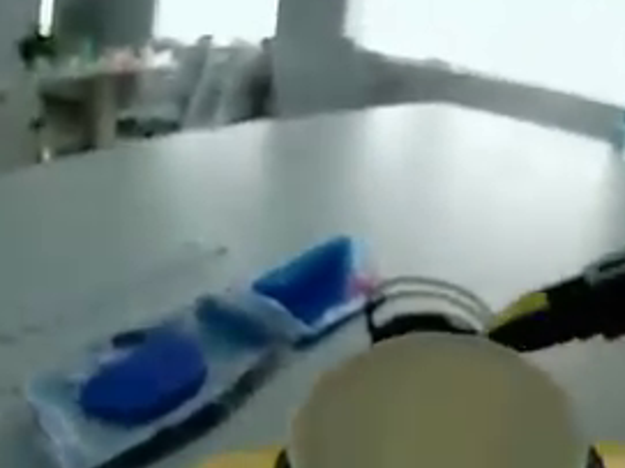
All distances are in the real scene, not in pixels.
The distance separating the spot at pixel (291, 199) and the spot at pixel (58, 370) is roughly forty-seven centimetres.
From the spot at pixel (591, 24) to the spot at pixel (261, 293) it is two hundred seventeen centimetres.
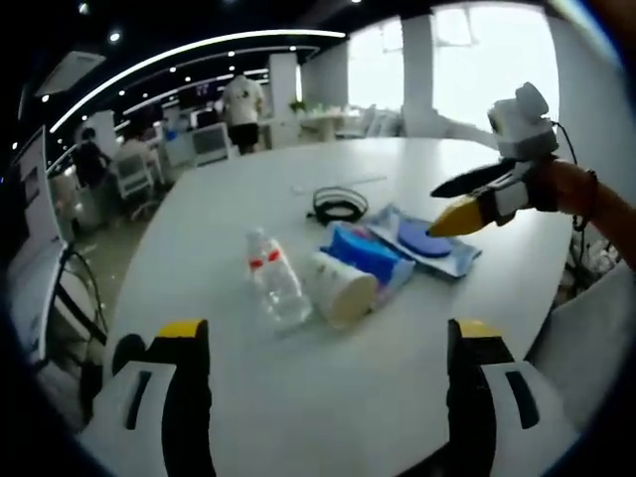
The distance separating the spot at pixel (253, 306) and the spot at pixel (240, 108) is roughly two hundred fifty-seven centimetres.
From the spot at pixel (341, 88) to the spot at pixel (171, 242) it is four hundred ninety-five centimetres.
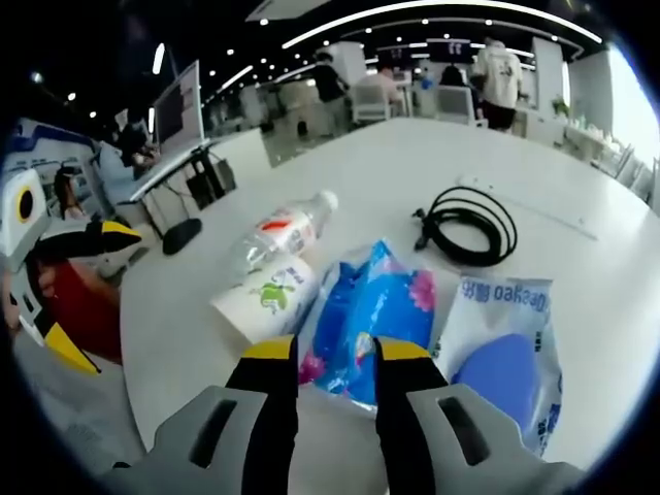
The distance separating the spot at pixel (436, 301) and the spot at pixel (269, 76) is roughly five hundred seventy centimetres.
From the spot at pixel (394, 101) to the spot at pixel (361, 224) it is two hundred ninety-eight centimetres.
